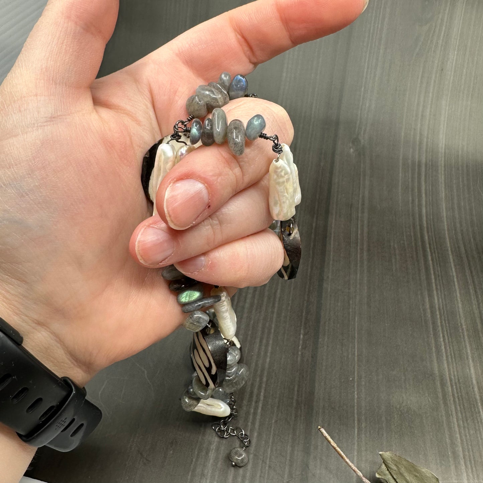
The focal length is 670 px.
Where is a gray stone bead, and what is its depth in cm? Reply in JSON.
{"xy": [201, 304], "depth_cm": 18.7}
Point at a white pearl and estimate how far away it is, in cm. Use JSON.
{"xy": [284, 186], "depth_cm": 17.5}
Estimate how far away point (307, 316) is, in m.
0.234
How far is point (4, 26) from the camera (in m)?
0.213
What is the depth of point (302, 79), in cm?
27.3
